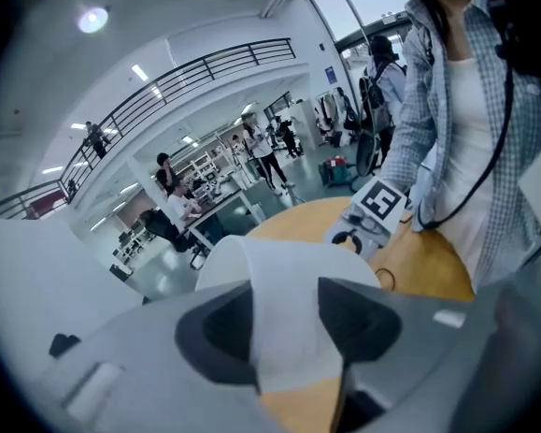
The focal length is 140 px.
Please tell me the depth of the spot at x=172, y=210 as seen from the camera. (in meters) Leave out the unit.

1.64

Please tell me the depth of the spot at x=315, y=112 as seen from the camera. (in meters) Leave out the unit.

3.46

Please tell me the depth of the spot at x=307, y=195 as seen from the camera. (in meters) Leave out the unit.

2.18

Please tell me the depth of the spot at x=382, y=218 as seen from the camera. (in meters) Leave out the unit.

0.19

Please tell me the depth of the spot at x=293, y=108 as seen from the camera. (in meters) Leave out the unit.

3.56

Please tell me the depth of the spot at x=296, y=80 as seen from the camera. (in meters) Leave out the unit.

3.13

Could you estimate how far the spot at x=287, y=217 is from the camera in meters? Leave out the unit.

0.75

